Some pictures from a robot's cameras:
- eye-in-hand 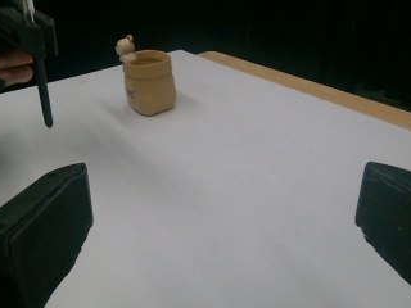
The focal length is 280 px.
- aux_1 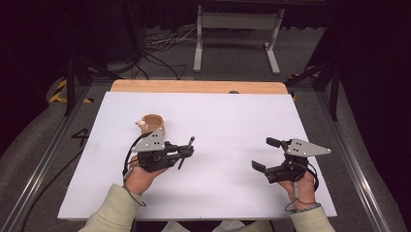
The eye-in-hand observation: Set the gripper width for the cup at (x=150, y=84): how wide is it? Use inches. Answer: Maybe 2.7 in.
